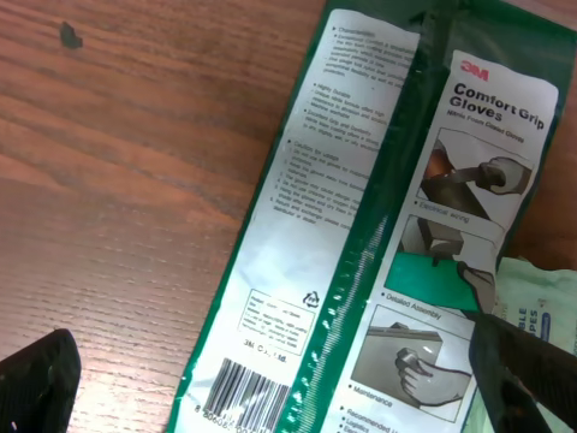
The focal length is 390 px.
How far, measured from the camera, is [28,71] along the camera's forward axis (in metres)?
0.195

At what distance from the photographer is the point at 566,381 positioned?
0.226 ft

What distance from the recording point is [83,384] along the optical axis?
0.193 metres

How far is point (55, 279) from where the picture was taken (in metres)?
0.193

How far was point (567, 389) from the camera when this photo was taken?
0.226 feet

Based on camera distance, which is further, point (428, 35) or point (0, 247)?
point (428, 35)

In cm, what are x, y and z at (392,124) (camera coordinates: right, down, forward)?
(5.3, -4.7, 20.3)

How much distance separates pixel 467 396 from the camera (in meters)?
0.185

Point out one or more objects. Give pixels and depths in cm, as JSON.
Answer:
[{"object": "pale green packet", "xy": [543, 300], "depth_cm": 20.2}, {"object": "package", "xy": [366, 241], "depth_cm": 19.7}]

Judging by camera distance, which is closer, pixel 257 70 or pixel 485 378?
pixel 485 378

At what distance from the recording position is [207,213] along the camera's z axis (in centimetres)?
20.6

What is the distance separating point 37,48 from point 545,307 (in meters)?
0.292

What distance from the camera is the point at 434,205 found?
0.641ft

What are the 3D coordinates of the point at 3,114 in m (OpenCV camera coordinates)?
(-0.149, -0.053, 0.192)

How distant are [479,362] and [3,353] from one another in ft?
0.702

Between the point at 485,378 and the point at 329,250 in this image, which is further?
the point at 329,250

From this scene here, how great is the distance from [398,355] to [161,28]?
0.208 meters
